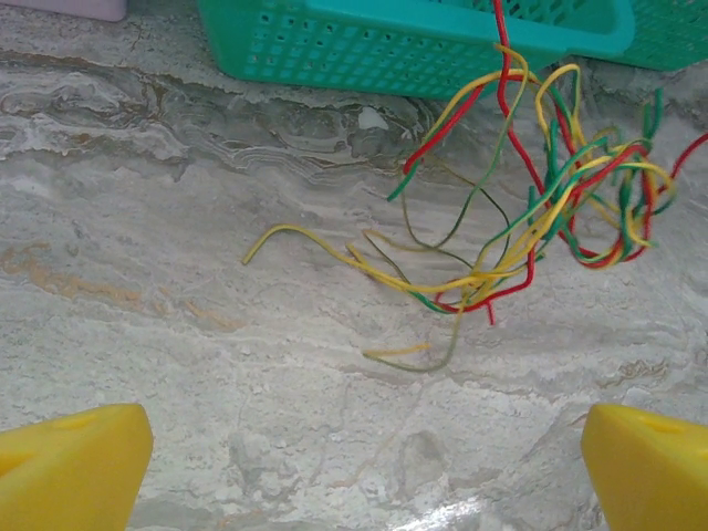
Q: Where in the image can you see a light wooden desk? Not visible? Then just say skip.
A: skip
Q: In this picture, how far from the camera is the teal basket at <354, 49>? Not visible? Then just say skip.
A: 233 mm
